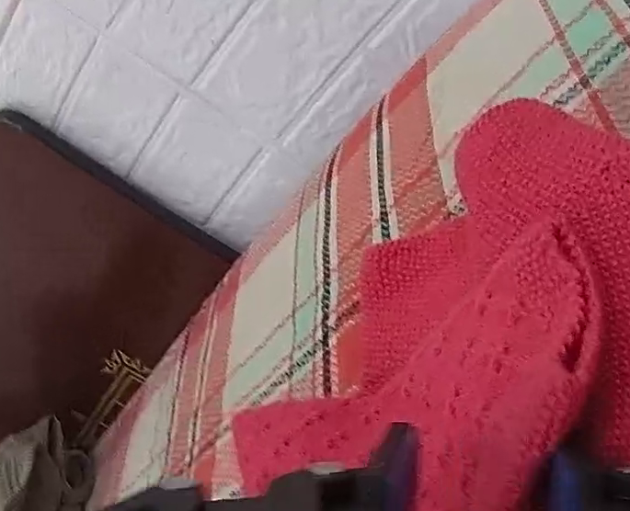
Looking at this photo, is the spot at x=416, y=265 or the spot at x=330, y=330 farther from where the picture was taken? The spot at x=330, y=330.
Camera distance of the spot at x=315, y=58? Around 46.6 cm.
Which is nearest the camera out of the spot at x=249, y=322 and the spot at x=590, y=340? The spot at x=590, y=340.
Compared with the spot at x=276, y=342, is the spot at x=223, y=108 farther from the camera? Yes.
